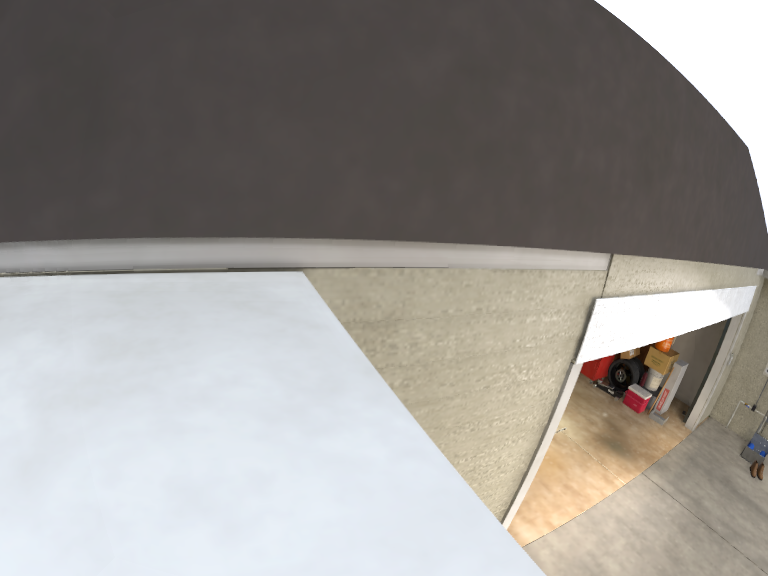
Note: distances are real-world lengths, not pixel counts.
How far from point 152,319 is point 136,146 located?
476 millimetres

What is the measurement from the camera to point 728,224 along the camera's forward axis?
263.7 cm

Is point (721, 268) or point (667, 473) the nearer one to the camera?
point (721, 268)

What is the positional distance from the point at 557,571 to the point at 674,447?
10.342 ft

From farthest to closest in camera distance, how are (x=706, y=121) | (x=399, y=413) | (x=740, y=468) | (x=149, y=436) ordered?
(x=740, y=468) → (x=706, y=121) → (x=399, y=413) → (x=149, y=436)

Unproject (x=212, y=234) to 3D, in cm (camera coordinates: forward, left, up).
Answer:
(104.1, 48.2, 15.0)

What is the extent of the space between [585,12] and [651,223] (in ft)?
4.162

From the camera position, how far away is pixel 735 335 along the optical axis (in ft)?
13.666

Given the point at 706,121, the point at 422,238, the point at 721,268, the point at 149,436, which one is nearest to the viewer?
the point at 149,436

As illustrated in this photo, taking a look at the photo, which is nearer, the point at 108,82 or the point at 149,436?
the point at 149,436

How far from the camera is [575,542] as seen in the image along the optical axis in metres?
2.961

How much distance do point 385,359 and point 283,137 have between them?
87.5cm

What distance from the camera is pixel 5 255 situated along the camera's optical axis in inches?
31.41

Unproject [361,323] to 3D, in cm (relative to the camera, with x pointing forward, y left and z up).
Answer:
(139.0, 7.9, -12.4)

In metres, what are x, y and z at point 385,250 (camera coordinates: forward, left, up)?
(1.338, -0.005, 0.126)

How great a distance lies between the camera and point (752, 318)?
14.779 ft

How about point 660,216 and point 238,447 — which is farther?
point 660,216

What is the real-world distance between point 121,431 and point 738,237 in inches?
185.79

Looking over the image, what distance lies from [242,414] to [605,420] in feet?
19.308

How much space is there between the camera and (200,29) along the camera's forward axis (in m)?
0.818

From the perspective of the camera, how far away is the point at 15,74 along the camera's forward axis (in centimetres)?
62.1

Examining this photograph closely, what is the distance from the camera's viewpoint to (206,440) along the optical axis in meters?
0.478

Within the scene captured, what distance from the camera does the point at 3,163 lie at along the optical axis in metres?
0.691
